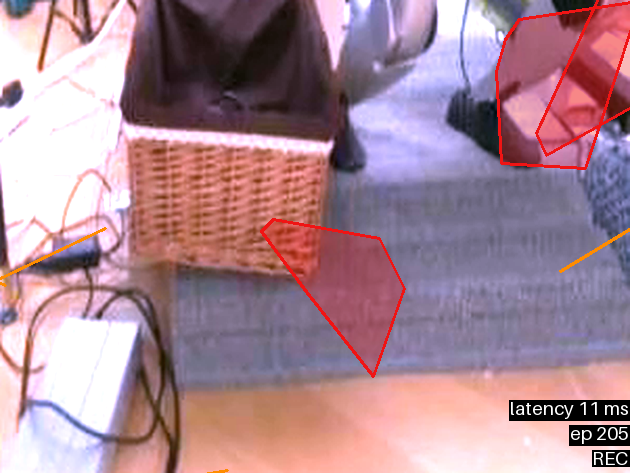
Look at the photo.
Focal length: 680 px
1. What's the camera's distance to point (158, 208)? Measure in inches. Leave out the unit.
39.8
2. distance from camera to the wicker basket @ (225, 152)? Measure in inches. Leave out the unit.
38.3
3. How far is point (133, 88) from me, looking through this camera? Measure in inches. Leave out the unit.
38.3
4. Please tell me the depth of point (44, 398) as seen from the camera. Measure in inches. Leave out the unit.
39.0
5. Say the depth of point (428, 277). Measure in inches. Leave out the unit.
43.4
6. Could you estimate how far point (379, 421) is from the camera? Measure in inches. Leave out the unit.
41.8
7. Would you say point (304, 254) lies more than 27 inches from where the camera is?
yep
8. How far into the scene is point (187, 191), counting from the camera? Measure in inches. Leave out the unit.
39.4
